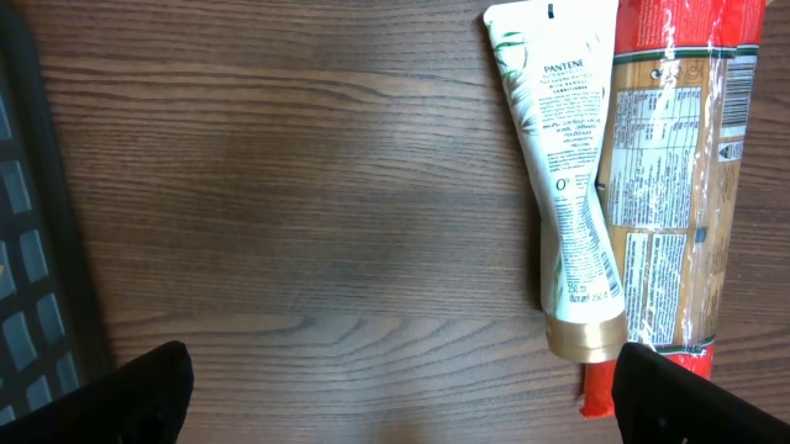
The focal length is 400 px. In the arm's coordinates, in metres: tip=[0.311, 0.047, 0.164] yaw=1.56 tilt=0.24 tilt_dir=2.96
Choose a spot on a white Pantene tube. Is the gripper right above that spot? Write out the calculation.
White Pantene tube: at (552, 36)
Spot straight below the gripper: (384, 217)
Gap right in the image ≈ 0.092 m
Gap up in the image ≈ 0.108 m
Image right, in the arm's axes = (cos(yaw), sin(yaw)) = (cos(1.56), sin(1.56)) = (0.011, 1.000)
Image up, in the arm's axes = (-sin(yaw), cos(yaw)) = (-1.000, 0.011)
Move = gap right × image right + gap up × image up = 0.092 × (0.011, 1.000) + 0.108 × (-1.000, 0.011) = (-0.107, 0.093) m
Goal = tip + move = (0.311, 0.047) + (-0.107, 0.093) = (0.204, 0.140) m
Length of the move = √((-0.107)² + 0.093²) = 0.142 m
Lined up (within 0.02 m)? 0.142 ≥ 0.02, so no
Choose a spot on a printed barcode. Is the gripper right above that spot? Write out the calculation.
Printed barcode: at (738, 80)
Spot straight below the gripper: (384, 217)
Gap right in the image ≈ 0.197 m
Gap up in the image ≈ 0.086 m
Image right, in the arm's axes = (cos(yaw), sin(yaw)) = (cos(1.56), sin(1.56)) = (0.011, 1.000)
Image up, in the arm's axes = (-sin(yaw), cos(yaw)) = (-1.000, 0.011)
Move = gap right × image right + gap up × image up = 0.197 × (0.011, 1.000) + 0.086 × (-1.000, 0.011) = (-0.084, 0.198) m
Goal = tip + move = (0.311, 0.047) + (-0.084, 0.198) = (0.227, 0.245) m
Length of the move = √((-0.084)² + 0.198²) = 0.215 m
Lined up (within 0.02 m)? 0.215 ≥ 0.02, so no
